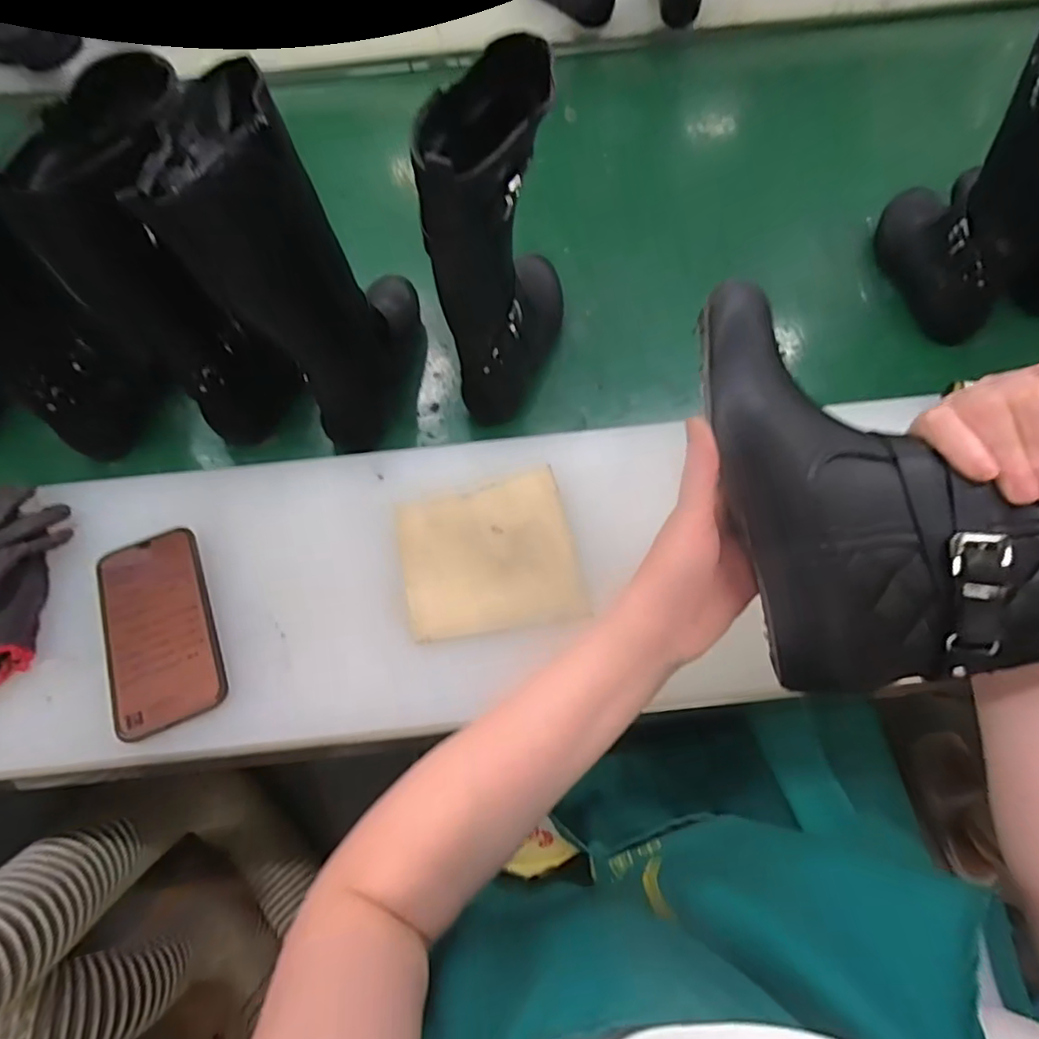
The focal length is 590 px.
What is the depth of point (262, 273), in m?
0.467
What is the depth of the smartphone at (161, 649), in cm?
44.5
